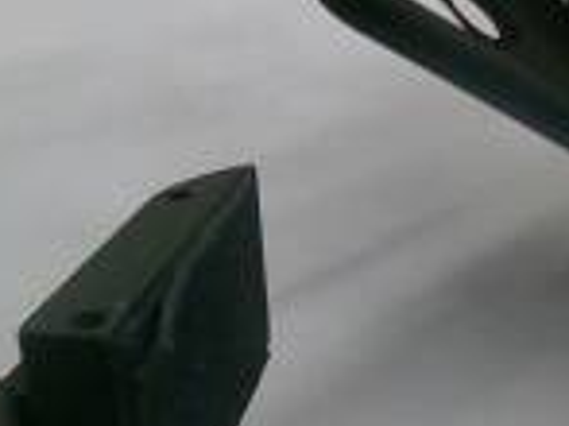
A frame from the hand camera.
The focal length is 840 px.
Which object has the greater depth, pixel (17,164) or pixel (56,424)? Use a full sentence.
Answer:
Looking at pixel (17,164) and pixel (56,424), the one further back is pixel (17,164).
Which one is deeper in the image, pixel (9,315) or pixel (149,87)? Use a full sentence.
Answer:
Comparing how far pixel (149,87) and pixel (9,315) are from the camera, the farther is pixel (149,87).
Can you estimate how far pixel (17,164) is from pixel (149,87)? Use a full sentence.
Answer:
The estimated distance from pixel (17,164) to pixel (149,87) is 5.3 cm.
From this vantage point, how far off is pixel (137,118)? Use a full sentence.
Answer:
The depth of pixel (137,118) is 27.3 cm.
